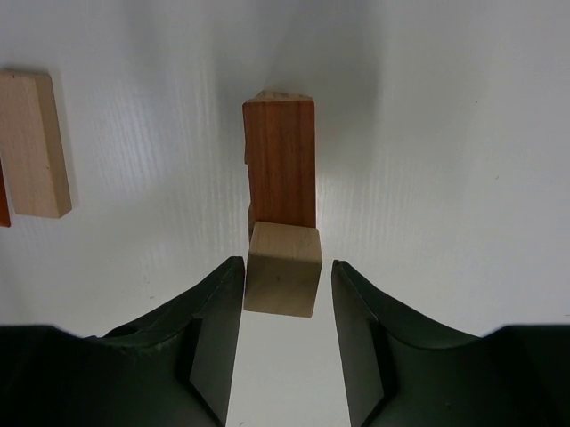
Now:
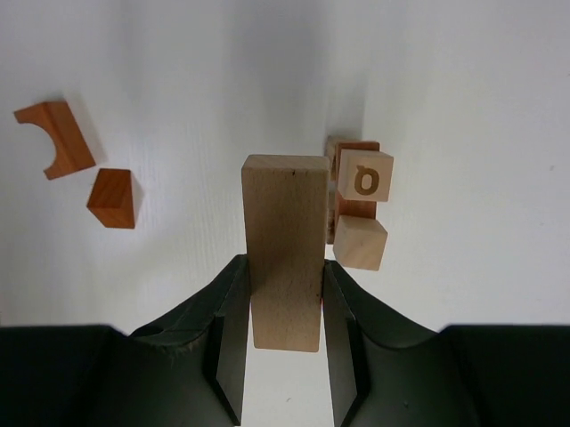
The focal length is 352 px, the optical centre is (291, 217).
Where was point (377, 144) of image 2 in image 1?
[310, 104]
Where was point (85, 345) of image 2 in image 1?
on the gripper
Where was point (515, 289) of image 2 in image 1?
[534, 302]
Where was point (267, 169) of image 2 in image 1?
moved
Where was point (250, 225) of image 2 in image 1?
moved
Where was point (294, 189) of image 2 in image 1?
moved
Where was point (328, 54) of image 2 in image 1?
out of view
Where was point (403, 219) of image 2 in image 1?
[378, 211]
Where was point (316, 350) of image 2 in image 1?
moved
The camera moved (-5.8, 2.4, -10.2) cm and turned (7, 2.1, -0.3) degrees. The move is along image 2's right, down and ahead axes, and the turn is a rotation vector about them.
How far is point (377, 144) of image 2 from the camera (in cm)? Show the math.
Same point in image 1: (310, 104)
Lens distortion: small
Corrected for the turn = (310, 104) rotated by (-7, -2.1, 0.3) degrees = (297, 150)
Parallax in x = 297 − 377 = -80 px
Pixels from centre = 297 − 291 = 6 px
Depth = (focal length × move right − pixels from centre × move ahead) / parallax = (352 × (-5.8) − 6 × (-10.2)) / (-80) = (-2041.6 − (-61.2)) / (-80) = -1980.4 / (-80) = 24.8 cm
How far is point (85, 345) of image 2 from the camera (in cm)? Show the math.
Same point in image 1: it moves with the camera, so can't triangulate
Depth ≈ 3.4 cm
